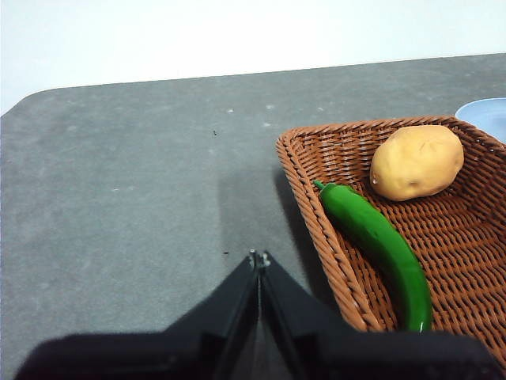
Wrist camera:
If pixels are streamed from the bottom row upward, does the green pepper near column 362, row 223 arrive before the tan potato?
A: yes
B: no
A
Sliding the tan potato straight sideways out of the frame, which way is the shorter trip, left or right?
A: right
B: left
A
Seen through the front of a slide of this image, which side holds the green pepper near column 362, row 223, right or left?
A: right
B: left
A
